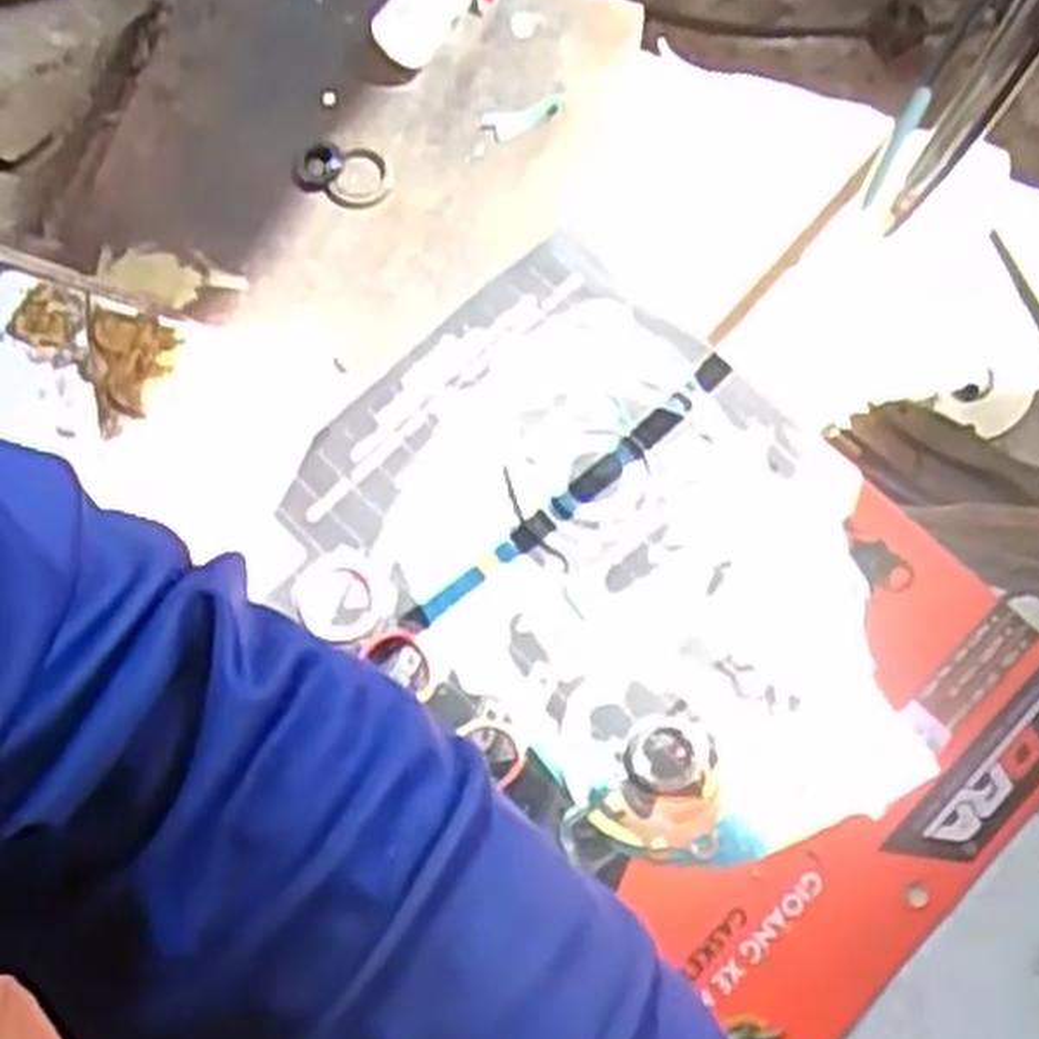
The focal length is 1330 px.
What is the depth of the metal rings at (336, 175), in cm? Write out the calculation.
Opposite edges: (293, 167), (389, 185)
Real span ≈ 5.9 cm
Span in pixels = sqrt((389 - 293)^2 + (185 - 167)^2) = 98 px
Distance from the camera = focal length * real span / span in pixels = 1330 * 5.9 / 98 = 80.1 cm
